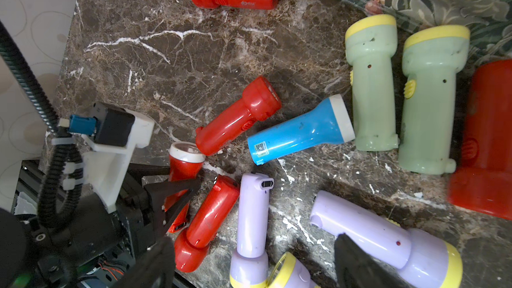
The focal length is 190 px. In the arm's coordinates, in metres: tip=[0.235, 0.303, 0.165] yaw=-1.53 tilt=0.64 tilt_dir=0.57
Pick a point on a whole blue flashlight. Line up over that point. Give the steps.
Whole blue flashlight: at (300, 130)
Where the gripper would land: (300, 190)
Offset right in the image ≈ 0.007 m
Offset up in the image ≈ 0.066 m
Image right, in the arm's axes = (cos(yaw), sin(yaw)) = (cos(-1.53), sin(-1.53)) = (0.041, -0.999)
Image up, in the arm's axes = (-sin(yaw), cos(yaw)) = (0.999, 0.041)
Move = offset right × image right + offset up × image up = 0.007 × (0.041, -0.999) + 0.066 × (0.999, 0.041) = (0.066, -0.004) m
Goal = tip + move = (0.235, 0.303) + (0.066, -0.004) = (0.301, 0.299) m
Length of the move = √(0.066² + (-0.004)²) = 0.066 m
Lined up already (within 0.02 m)? 0.066 ≥ 0.02, so no
